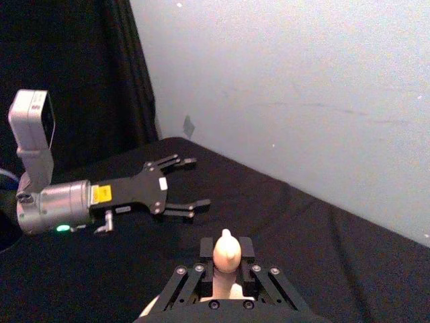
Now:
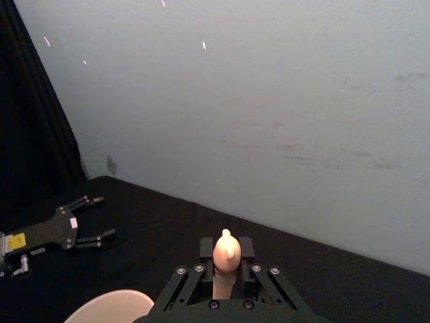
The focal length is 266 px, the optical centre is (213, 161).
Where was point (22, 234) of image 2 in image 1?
[108, 187]
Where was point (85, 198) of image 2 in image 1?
[175, 157]
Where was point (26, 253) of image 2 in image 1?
[111, 209]
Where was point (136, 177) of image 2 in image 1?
[215, 143]
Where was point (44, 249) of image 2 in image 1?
[129, 209]
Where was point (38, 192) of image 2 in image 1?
[113, 144]
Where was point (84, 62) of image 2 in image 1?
[178, 5]
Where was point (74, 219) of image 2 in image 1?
[163, 179]
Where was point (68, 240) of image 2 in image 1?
[157, 203]
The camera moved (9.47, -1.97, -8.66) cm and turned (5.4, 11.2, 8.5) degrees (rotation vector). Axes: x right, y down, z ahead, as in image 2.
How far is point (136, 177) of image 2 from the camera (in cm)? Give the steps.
In image 1: (215, 143)
Lens distortion: small
Without the rotation = (215, 143) rotated by (-5.4, -11.2, -8.5) degrees = (162, 172)
Shift in x = 162 - 136 = 26 px
Pixels from centre = 162 - 213 = -51 px
Depth = (focal length * move right - pixels from centre * move ahead) / shift = (266 * 9.47 - (-51) * (-8.66)) / 26 = (2519.02 - 441.66) / 26 = 2077.36 / 26 = 79.9 cm
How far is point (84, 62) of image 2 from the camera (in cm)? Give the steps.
In image 1: (178, 5)
Lens distortion: small
Without the rotation = (178, 5) rotated by (-5.4, -11.2, -8.5) degrees = (105, 40)
Shift in y = 40 - 62 = -22 px
Pixels from centre = 40 - 161 = -121 px
Depth = (focal length * move down - pixels from centre * move ahead) / shift = (266 * (-1.97) - (-121) * (-8.66)) / (-22) = (-524.02 - 1047.86) / (-22) = -1571.88 / (-22) = 71.4 cm
